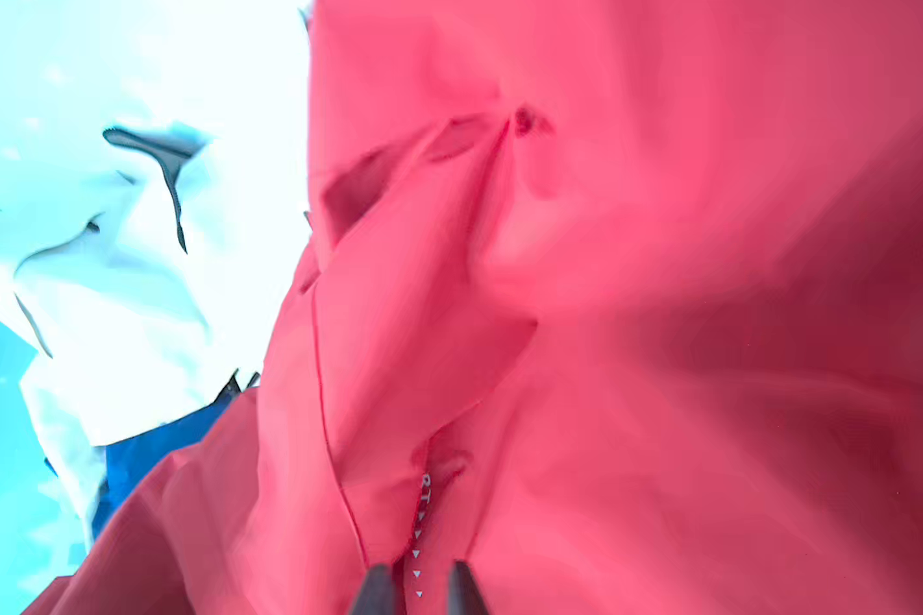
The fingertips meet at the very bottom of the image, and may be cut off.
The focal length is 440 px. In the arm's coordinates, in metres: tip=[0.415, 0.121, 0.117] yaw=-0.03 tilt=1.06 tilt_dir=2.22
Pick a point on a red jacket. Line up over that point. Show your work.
Red jacket: pixel (793, 584)
Spot straight below the gripper: (424, 598)
Gap right in the picture ≈ 0.048 m
Gap up in the picture ≈ -0.002 m
Picture right, in the arm's axes = (cos(yaw), sin(yaw)) = (cos(-0.03), sin(-0.03)) = (1.000, -0.030)
Picture up, in the arm's axes = (-sin(yaw), cos(yaw)) = (0.030, 1.000)
Move = gap right * picture right + gap up * picture up = 0.048 * (1.000, -0.030) + (-0.002) * (0.030, 1.000) = (0.048, -0.003) m
Target = tip + move = (0.415, 0.121) + (0.048, -0.003) = (0.463, 0.118) m
Length of the move = sqrt(0.048^2 + (-0.003)^2) = 0.048 m
Lined up already (within 0.02 m)? 0.048 >= 0.02, so no
